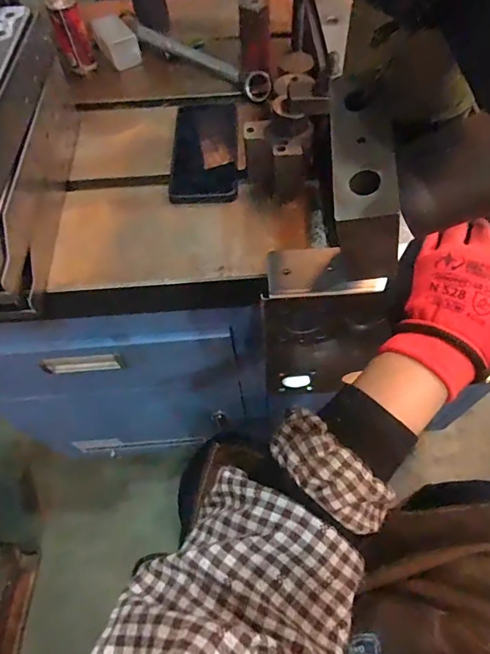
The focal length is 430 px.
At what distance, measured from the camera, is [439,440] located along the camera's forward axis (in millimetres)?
1065

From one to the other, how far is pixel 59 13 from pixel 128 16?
0.400 feet

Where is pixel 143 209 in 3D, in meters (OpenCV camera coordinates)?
(-0.115, -0.134, 0.492)

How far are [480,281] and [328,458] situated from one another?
154mm

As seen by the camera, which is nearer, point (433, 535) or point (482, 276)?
point (482, 276)

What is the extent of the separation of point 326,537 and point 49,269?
376 millimetres

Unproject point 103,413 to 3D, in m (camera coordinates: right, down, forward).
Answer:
(-0.265, 0.161, 0.821)

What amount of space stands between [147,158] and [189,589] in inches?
18.77

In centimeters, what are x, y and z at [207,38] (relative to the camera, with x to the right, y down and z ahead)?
(-6.2, -48.3, 71.4)

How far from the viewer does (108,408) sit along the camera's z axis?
2.587 feet

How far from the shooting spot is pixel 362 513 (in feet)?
0.84

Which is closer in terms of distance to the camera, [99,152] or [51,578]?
[99,152]

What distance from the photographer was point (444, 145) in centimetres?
18.1

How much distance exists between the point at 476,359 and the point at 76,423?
78.9cm

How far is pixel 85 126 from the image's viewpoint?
56.3 cm

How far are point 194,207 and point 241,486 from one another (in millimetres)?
326

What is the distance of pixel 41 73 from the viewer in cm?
45.4

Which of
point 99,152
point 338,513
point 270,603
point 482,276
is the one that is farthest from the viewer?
point 99,152

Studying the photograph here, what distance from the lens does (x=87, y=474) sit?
109.1 centimetres

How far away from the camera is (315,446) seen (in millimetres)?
257

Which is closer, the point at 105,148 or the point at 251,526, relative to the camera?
the point at 251,526

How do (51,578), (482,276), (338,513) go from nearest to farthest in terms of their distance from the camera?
(338,513) → (482,276) → (51,578)

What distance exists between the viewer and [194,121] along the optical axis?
0.53 m
